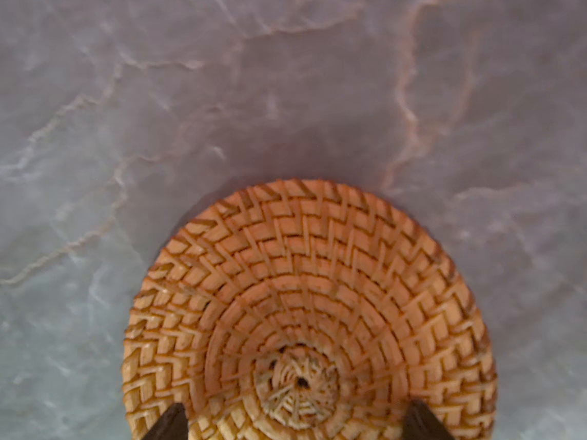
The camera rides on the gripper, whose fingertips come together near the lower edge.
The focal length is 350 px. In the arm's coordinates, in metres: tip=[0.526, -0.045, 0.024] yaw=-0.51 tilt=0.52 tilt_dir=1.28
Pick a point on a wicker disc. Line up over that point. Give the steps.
Wicker disc: at (307, 317)
Where the gripper would land: (293, 420)
Error right in the picture ≈ 0.004 m
Error up in the picture ≈ 0.028 m
Picture right, in the arm's axes = (cos(yaw), sin(yaw)) = (cos(-0.51), sin(-0.51)) = (0.873, -0.488)
Picture up, in the arm's axes = (-sin(yaw), cos(yaw)) = (0.488, 0.873)
Move = error right × picture right + error up × picture up = 0.004 × (0.873, -0.488) + 0.028 × (0.488, 0.873) = (0.017, 0.022) m
Target = tip + move = (0.526, -0.045) + (0.017, 0.022) = (0.543, -0.023) m
Length of the move = √(0.017² + 0.022²) = 0.028 m
Lined up already (within 0.02 m)? 0.028 ≥ 0.02, so no
